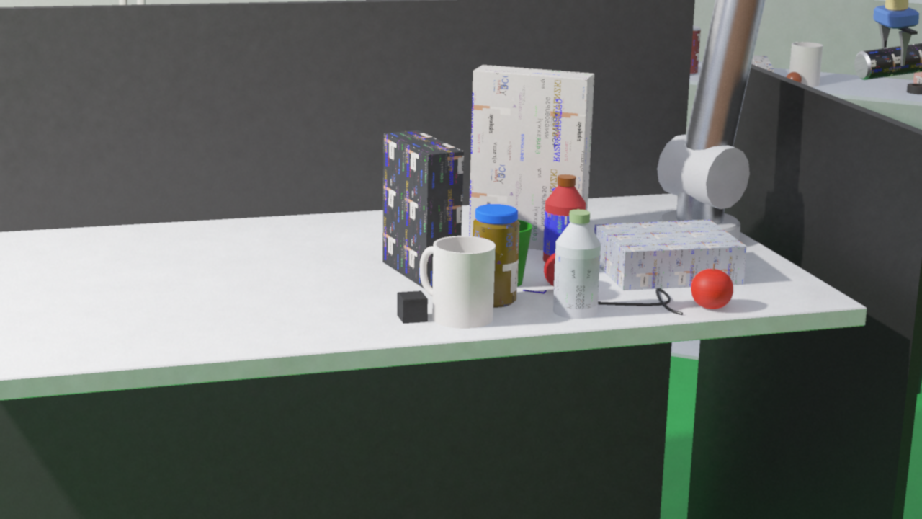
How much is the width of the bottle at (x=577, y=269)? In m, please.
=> 0.06
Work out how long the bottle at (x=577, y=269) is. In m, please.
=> 0.16
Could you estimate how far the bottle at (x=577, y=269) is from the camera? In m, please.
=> 2.34
